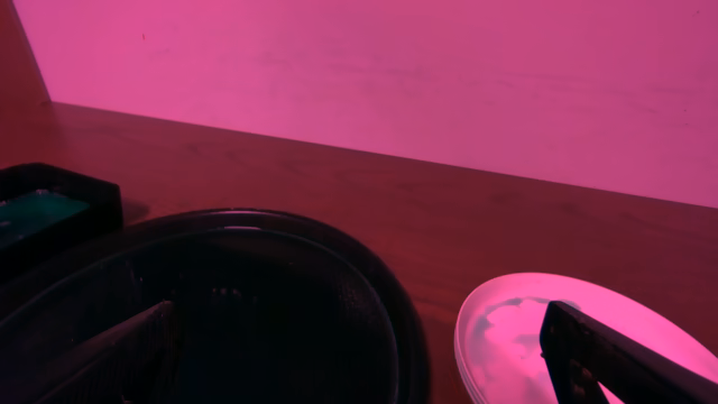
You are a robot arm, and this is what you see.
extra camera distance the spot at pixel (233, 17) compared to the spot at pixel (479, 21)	124 millimetres.
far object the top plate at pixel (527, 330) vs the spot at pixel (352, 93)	The spot at pixel (352, 93).
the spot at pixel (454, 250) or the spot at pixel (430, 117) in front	The spot at pixel (454, 250).
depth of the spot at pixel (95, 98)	829 millimetres.
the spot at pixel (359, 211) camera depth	471 millimetres.
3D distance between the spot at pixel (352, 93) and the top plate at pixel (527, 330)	445 millimetres.
